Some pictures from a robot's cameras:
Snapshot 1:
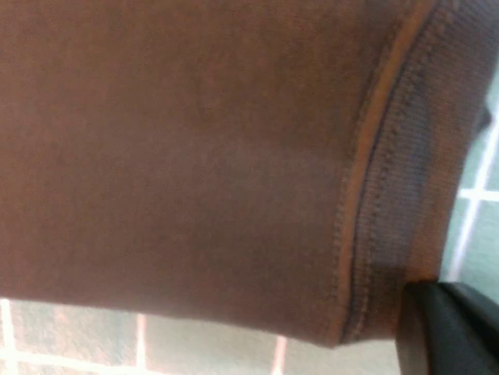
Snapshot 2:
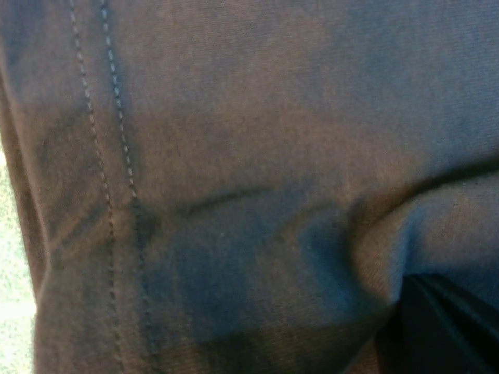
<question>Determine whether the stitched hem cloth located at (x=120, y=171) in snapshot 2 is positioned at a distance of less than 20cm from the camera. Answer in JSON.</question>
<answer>{"answer": true}</answer>
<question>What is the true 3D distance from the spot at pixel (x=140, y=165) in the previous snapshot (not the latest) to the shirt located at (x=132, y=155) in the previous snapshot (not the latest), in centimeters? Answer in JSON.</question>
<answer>{"answer_cm": 0.3}</answer>
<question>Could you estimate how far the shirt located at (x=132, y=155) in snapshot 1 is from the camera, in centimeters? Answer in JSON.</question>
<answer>{"answer_cm": 13.0}</answer>
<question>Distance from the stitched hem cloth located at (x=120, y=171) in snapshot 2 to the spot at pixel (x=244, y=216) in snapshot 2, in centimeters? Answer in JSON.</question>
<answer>{"answer_cm": 2.9}</answer>
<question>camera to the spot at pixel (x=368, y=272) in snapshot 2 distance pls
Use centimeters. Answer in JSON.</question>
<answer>{"answer_cm": 10.6}</answer>
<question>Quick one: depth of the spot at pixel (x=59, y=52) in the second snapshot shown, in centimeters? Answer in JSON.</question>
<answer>{"answer_cm": 9.8}</answer>
